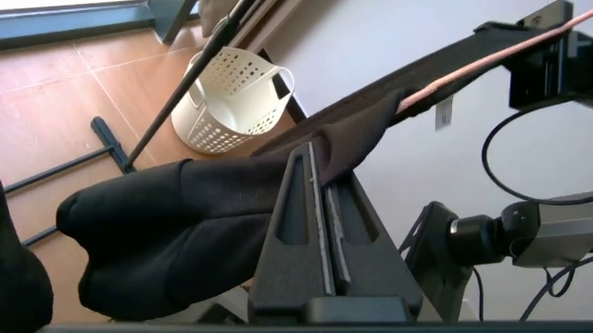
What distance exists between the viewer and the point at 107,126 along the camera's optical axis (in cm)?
106.0

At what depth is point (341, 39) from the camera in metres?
1.342

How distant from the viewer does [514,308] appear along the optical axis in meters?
1.356

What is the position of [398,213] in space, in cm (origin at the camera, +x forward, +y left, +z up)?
(159.9, -55.7, -24.4)

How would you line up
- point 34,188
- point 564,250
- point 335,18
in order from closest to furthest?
point 564,250 → point 34,188 → point 335,18

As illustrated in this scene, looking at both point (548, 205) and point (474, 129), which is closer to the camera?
point (548, 205)

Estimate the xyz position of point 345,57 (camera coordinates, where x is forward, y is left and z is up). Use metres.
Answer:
(1.373, -0.233, 0.501)

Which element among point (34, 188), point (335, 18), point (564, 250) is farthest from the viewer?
point (335, 18)

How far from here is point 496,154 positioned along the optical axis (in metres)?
1.195

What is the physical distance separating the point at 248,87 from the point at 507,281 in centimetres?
143.1

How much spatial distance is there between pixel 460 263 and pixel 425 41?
926 millimetres

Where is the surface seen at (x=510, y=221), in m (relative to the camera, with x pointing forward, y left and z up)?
(0.492, -0.358, -0.090)

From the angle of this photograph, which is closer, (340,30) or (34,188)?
(34,188)

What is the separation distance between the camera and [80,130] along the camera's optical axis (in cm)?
102.1

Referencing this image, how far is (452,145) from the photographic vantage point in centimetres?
127.7

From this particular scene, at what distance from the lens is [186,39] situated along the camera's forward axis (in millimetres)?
1422

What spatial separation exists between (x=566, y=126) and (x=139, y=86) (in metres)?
1.581

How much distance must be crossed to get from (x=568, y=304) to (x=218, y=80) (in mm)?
1741

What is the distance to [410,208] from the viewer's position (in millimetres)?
1545

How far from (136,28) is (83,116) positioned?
47.7 cm

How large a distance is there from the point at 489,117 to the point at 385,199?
2.104 ft

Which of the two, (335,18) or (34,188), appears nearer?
(34,188)

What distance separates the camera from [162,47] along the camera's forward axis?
132.5cm
